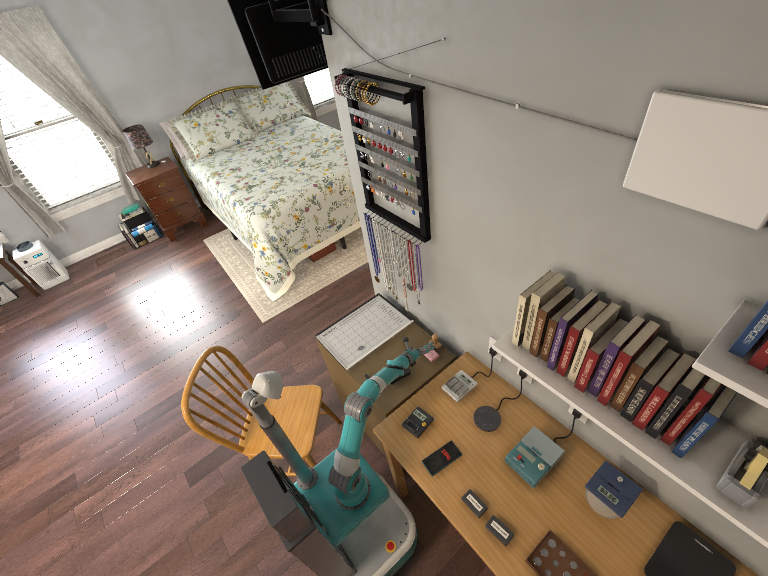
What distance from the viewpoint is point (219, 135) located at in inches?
159.24

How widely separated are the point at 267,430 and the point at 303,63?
146.4cm

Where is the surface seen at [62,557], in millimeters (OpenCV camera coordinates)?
(-1770, 1484, 2128)

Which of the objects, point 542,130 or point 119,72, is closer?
point 542,130

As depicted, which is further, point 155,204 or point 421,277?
point 155,204

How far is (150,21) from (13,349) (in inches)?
128.62

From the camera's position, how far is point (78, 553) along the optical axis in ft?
6.996

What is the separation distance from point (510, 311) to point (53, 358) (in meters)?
3.745

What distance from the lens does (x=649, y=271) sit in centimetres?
92.4

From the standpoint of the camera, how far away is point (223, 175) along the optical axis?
11.933 feet

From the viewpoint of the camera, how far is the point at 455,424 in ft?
5.229

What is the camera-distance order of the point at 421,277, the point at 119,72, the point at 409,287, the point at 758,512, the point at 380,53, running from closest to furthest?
the point at 758,512
the point at 380,53
the point at 421,277
the point at 409,287
the point at 119,72

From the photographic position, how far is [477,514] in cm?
133.4

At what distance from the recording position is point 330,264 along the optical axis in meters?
3.651

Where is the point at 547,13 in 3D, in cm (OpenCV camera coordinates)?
(34.1, -57.2, 80.6)

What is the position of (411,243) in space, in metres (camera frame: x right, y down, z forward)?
(0.114, -0.184, 1.601)

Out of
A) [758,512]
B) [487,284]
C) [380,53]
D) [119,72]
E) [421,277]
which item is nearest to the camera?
[758,512]

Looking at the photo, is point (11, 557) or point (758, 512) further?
point (11, 557)

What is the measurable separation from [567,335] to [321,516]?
117.6 cm

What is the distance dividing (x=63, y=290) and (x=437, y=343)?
13.264 feet

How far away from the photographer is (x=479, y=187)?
4.011ft

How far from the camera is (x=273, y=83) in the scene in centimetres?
163.1

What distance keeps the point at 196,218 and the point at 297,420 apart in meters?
3.206
